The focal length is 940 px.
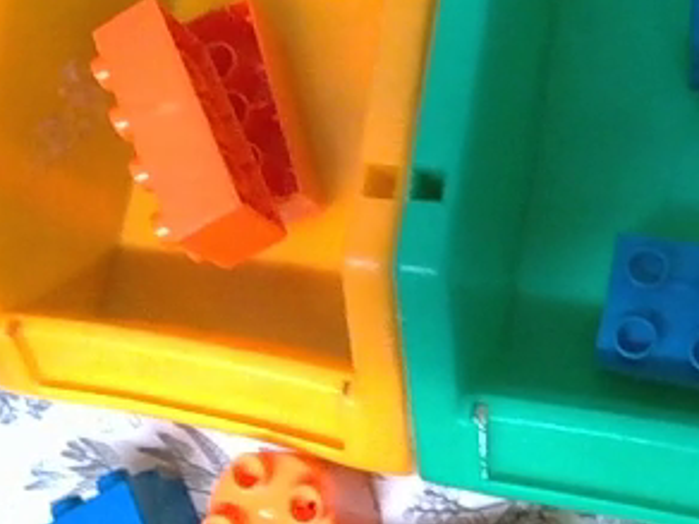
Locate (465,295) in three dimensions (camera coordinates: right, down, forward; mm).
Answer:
(23, 7, 190)

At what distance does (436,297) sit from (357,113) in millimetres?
104

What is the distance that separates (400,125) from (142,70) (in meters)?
0.079

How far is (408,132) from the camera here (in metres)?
0.181

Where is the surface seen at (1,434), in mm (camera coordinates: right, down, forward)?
(-110, 54, 290)

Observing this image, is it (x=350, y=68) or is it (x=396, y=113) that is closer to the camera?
(x=396, y=113)

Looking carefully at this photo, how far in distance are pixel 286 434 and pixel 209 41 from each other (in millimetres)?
114

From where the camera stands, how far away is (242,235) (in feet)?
0.751

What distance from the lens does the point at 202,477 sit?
0.265m

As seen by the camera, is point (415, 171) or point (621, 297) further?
point (621, 297)

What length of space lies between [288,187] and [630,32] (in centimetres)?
9.8

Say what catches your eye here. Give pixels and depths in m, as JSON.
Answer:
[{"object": "green bin", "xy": [527, 27], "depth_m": 0.217}]

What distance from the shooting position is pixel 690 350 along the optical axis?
20.8cm

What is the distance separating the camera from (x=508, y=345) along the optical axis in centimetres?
23.8

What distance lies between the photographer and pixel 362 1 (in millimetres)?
273

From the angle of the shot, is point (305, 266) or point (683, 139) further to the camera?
point (305, 266)

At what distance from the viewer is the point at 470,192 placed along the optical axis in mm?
183

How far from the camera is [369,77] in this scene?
0.268 m
